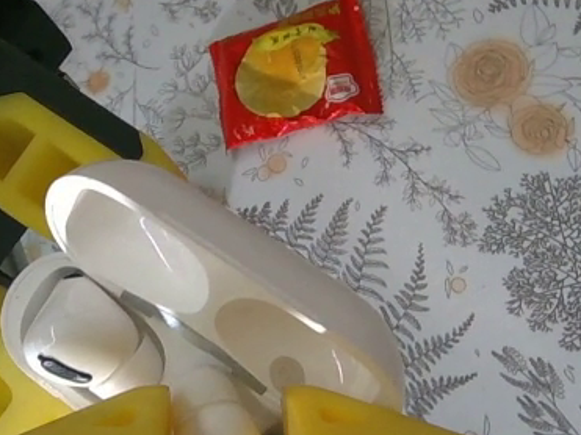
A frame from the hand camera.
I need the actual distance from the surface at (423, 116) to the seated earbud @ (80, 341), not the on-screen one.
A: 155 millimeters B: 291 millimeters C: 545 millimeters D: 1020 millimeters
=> B
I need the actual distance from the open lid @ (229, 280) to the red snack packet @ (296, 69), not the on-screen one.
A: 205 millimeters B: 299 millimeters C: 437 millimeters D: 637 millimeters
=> B
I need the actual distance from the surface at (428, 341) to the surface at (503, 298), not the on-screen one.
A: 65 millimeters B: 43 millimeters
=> B
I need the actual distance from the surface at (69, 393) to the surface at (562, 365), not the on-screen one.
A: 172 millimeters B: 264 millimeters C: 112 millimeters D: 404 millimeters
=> B
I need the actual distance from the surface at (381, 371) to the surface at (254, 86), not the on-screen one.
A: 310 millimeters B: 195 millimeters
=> A
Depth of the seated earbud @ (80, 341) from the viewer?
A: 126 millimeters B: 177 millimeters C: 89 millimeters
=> C
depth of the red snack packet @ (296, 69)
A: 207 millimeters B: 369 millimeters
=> B
